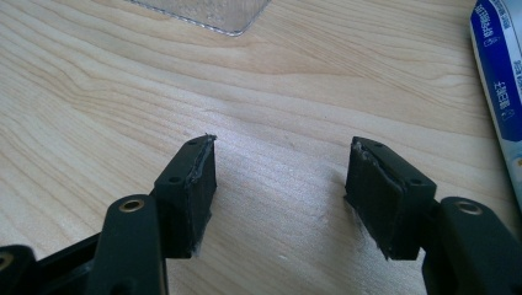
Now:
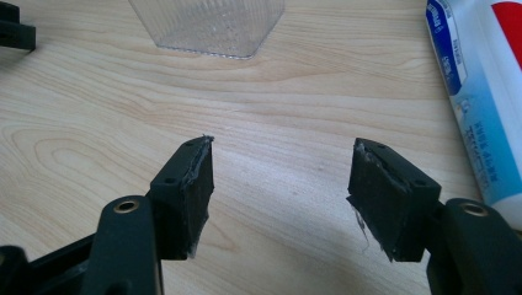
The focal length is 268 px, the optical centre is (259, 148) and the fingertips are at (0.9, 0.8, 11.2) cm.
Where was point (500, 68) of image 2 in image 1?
out of view
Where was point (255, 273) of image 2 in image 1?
out of view
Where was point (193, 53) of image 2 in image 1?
[160, 13]
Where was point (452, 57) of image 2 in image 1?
[512, 85]
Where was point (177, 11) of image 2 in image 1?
out of view
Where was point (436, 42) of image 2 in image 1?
[484, 58]
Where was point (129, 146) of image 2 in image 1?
[43, 142]
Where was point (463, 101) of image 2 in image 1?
out of view
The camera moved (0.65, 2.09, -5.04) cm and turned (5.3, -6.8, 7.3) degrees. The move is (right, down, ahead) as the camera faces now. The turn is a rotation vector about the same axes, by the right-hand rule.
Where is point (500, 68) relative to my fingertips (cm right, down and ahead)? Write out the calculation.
In image 1: out of view, so can't triangulate
Estimated depth ≈ 12.4 cm
Right of the camera = (x - centre x) × depth / focal length = (500 - 259) × 12.4 / 268 = 11.2 cm
Down from the camera = (y - centre y) × depth / focal length = (68 - 148) × 12.4 / 268 = -3.7 cm
Offset = (right, down, depth) - fingertips = (11.2, -3.7, 12.4) - (0.9, 0.8, 11.2) = (10.3, -4.5, 1.2) cm
If I closed now, would that point be between the fingertips? no
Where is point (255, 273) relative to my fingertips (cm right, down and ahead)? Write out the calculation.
In image 1: out of view, so can't triangulate
Estimated depth ≈ 12.2 cm
Right of the camera = (x - centre x) × depth / focal length = (255 - 259) × 12.2 / 268 = -0.2 cm
Down from the camera = (y - centre y) × depth / focal length = (273 - 148) × 12.2 / 268 = 5.7 cm
Offset = (right, down, depth) - fingertips = (-0.2, 5.7, 12.2) - (0.9, 0.8, 11.2) = (-1.1, 4.9, 1.0) cm
If I closed now, would that point be between the fingertips? no
